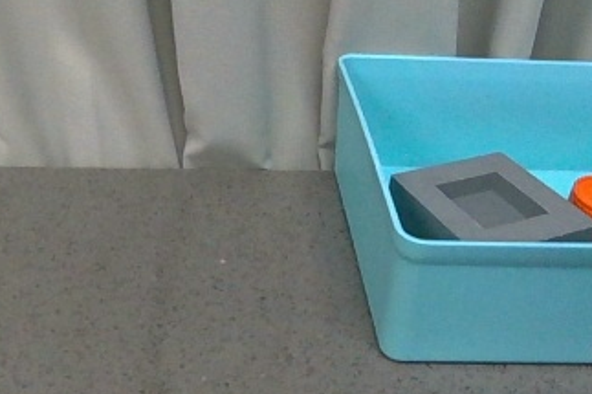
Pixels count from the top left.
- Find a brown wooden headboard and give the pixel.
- I can't see the brown wooden headboard here.
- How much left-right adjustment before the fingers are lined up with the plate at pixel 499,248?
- I can't see the plate here.
